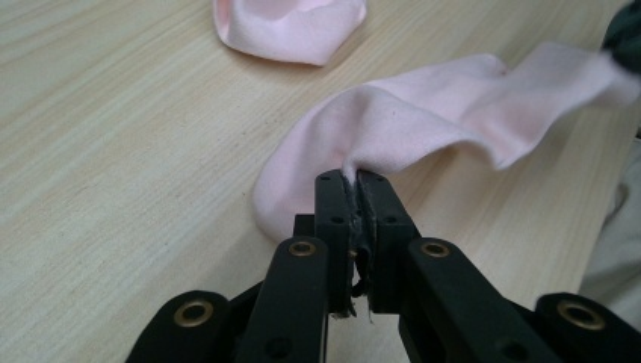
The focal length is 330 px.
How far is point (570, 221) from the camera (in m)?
0.151
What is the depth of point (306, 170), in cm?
12.1
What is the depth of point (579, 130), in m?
0.176
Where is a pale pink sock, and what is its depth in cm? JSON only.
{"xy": [463, 102], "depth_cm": 15.3}
